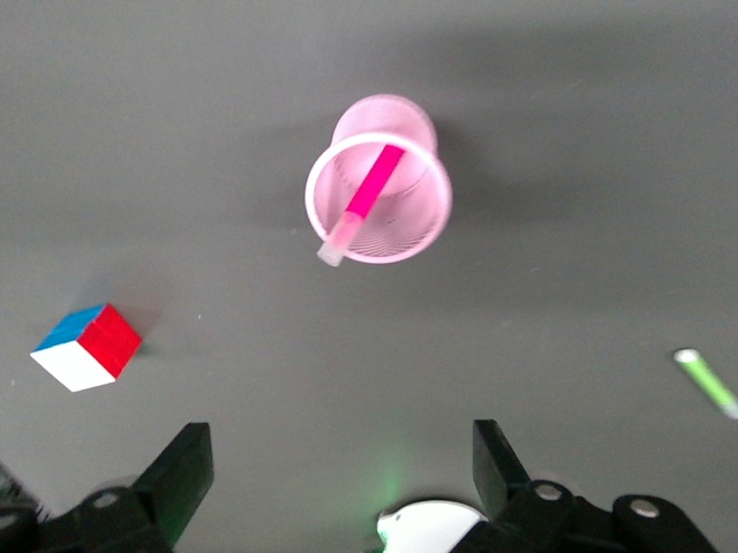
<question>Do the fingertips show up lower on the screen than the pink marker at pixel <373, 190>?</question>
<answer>Yes.</answer>
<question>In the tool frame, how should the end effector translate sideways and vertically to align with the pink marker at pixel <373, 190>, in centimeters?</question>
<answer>Right 1.0cm, then up 11.1cm.</answer>
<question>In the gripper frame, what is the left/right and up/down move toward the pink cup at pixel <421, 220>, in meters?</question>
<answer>Right 0.044m, then up 0.091m.</answer>
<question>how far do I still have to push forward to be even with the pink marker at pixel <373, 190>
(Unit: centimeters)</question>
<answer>Roughly 15.1cm.</answer>
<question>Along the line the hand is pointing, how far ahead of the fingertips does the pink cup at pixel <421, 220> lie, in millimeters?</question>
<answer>Roughly 159mm.</answer>
